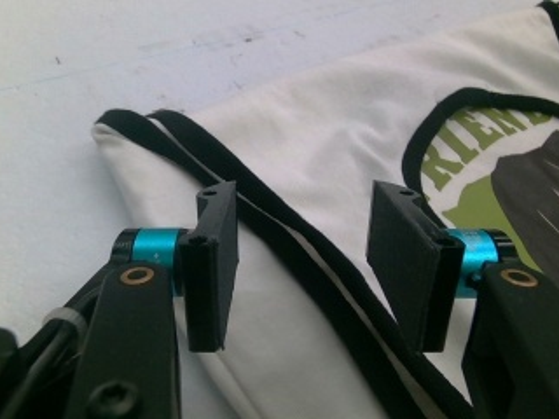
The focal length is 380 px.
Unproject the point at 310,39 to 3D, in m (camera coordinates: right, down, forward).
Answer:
(0.017, -0.098, 0.218)

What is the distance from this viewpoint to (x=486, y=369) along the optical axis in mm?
69

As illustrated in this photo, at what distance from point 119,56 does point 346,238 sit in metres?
0.139

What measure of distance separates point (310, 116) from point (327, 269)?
0.260 feet

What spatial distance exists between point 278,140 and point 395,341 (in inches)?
3.53

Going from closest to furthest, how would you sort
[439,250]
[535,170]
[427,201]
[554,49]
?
[439,250] → [427,201] → [535,170] → [554,49]

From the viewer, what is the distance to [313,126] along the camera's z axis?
16.7 cm

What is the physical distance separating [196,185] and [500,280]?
9.2cm

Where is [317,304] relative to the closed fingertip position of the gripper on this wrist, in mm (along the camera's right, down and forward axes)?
(5, 29, 11)

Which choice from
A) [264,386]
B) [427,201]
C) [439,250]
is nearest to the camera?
[439,250]

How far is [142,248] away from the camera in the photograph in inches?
3.11

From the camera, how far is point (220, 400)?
0.102 metres

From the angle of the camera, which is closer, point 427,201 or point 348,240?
point 348,240

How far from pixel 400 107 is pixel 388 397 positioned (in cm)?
12.9

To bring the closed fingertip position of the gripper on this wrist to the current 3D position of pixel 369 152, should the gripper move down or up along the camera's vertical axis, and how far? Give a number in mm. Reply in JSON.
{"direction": "up", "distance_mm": 26}

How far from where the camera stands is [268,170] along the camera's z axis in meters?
0.144

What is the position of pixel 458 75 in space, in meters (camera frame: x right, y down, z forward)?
(0.097, -0.073, 0.208)

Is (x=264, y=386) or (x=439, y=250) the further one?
(x=264, y=386)

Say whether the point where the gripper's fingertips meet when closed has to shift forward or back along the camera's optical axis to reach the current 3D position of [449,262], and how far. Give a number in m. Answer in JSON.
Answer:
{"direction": "back", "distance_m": 0.038}

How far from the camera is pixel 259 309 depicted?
0.119 metres

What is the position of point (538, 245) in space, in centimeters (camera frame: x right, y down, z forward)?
(10.3, 1.4, 15.2)

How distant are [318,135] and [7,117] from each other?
4.94 inches

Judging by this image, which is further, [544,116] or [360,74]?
[544,116]

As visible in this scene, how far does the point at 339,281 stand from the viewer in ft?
0.379

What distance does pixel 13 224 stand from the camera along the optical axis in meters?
0.120

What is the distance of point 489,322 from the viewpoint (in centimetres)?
6.7

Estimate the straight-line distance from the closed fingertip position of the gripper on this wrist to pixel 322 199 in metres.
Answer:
0.030
